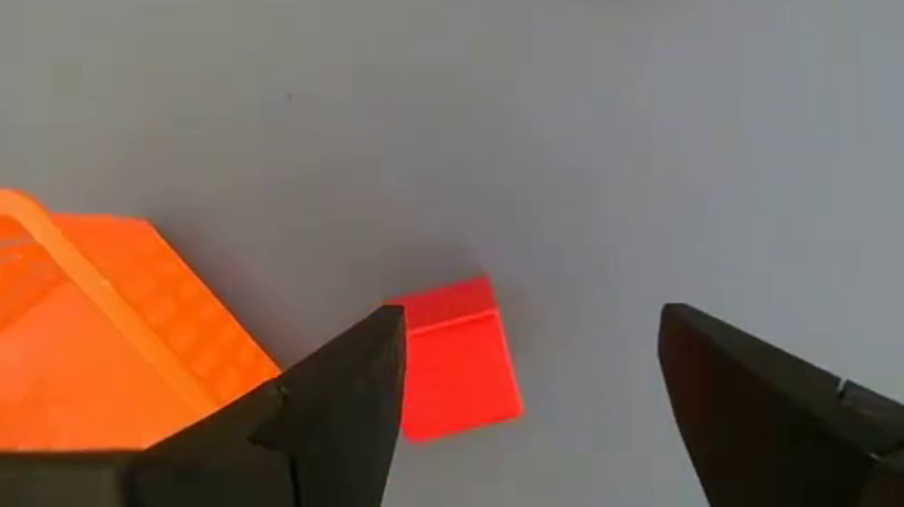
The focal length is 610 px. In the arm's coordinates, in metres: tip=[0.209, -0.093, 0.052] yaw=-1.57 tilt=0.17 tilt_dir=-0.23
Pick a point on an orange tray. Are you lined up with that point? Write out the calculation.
Orange tray: at (62, 343)
Spot straight below the gripper: (502, 251)
Gap right in the image: about -0.121 m
Gap up in the image: about -0.026 m
Image right, in the arm's axes = (cos(yaw), sin(yaw)) = (cos(-1.57), sin(-1.57)) = (0.001, -1.000)
Image up, in the arm's axes = (-sin(yaw), cos(yaw)) = (1.000, 0.001)
Move = gap right * image right + gap up * image up = -0.121 * (0.001, -1.000) + (-0.026) * (1.000, 0.001) = (-0.026, 0.121) m
Target = tip + move = (0.209, -0.093) + (-0.026, 0.121) = (0.183, 0.028) m
Length of the move = sqrt((-0.026)^2 + 0.121^2) = 0.124 m
Lined up (within 0.02 m)? 0.124 >= 0.02, so no
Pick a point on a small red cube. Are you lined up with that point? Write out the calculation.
Small red cube: at (461, 382)
Spot straight below the gripper: (502, 251)
Gap right in the image: about -0.012 m
Gap up in the image: about -0.025 m
Image right, in the arm's axes = (cos(yaw), sin(yaw)) = (cos(-1.57), sin(-1.57)) = (0.001, -1.000)
Image up, in the arm's axes = (-sin(yaw), cos(yaw)) = (1.000, 0.001)
Move = gap right * image right + gap up * image up = -0.012 * (0.001, -1.000) + (-0.025) * (1.000, 0.001) = (-0.025, 0.012) m
Target = tip + move = (0.209, -0.093) + (-0.025, 0.012) = (0.184, -0.081) m
Length of the move = sqrt((-0.025)^2 + 0.012^2) = 0.028 m
Lined up (within 0.02 m)? 0.028 >= 0.02, so no
